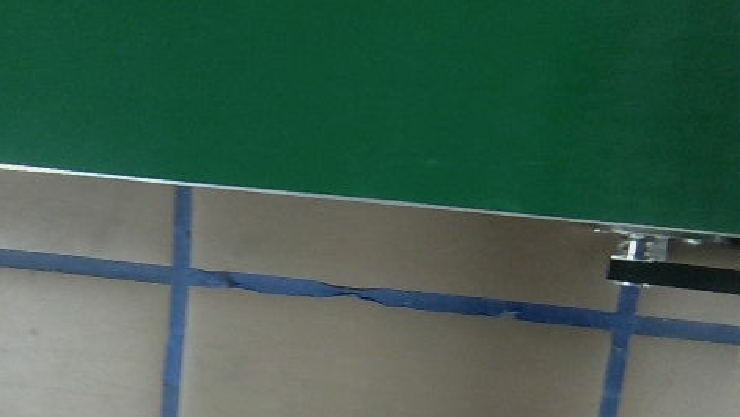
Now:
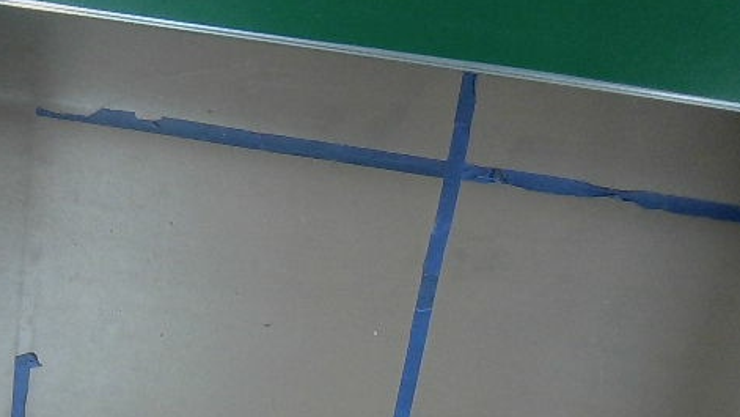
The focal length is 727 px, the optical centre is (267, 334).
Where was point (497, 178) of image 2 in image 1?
[226, 282]
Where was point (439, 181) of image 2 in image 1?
[166, 288]
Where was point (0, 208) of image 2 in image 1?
out of view
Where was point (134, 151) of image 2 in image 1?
out of view
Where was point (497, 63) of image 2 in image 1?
[146, 176]
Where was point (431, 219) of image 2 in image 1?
[164, 328]
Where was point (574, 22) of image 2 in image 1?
[223, 129]
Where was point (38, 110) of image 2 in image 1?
out of view
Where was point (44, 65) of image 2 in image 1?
out of view
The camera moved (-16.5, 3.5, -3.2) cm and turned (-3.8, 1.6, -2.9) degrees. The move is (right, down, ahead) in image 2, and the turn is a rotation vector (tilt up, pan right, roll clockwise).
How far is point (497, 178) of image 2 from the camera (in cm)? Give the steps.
Same point in image 1: (226, 282)
Lens distortion: small
Corrected for the turn = (226, 282) rotated by (3.8, -1.6, 2.9) degrees = (209, 231)
Shift in x = 209 − 497 = -288 px
Pixels from centre = 209 − 267 = -58 px
Depth = (focal length × move right − pixels from centre × move ahead) ÷ shift = (727 × (-16.5) − (-58) × (-3.2)) ÷ (-288) = (-11995.5 − 185.6) ÷ (-288) = -12181.1 ÷ (-288) = 42.3 cm
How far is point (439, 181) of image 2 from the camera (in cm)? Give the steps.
Same point in image 1: (166, 288)
Lens distortion: small
Corrected for the turn = (166, 288) rotated by (3.8, -1.6, 2.9) degrees = (148, 233)
Shift in x = 148 − 439 = -291 px
Pixels from centre = 148 − 267 = -119 px
Depth = (focal length × move right − pixels from centre × move ahead) ÷ shift = (727 × (-16.5) − (-119) × (-3.2)) ÷ (-291) = (-11995.5 − 380.8) ÷ (-291) = -12376.3 ÷ (-291) = 42.5 cm
